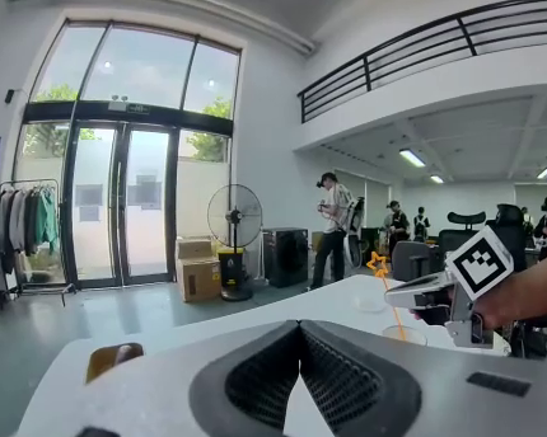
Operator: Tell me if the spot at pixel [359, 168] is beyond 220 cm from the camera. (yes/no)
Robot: yes
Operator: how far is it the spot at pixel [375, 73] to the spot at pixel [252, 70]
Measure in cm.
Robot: 233.4 cm
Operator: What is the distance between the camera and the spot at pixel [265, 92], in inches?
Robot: 138.6 in
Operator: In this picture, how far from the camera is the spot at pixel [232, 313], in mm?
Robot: 2043 mm
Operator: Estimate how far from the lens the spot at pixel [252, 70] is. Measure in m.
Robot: 3.352 m
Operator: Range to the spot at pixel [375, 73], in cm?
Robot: 241.0 cm
